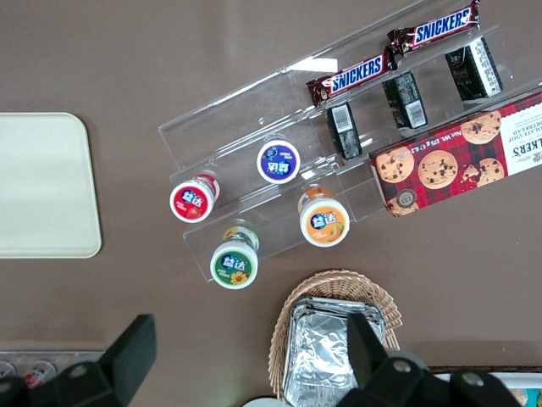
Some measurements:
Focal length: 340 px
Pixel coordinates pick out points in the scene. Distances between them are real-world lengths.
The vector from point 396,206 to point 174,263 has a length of 40.3 cm.
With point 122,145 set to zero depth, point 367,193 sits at -11.4 cm.
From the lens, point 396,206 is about 41.9 cm away.
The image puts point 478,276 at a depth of 62.2 cm.
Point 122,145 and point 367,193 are 41.0 cm apart.
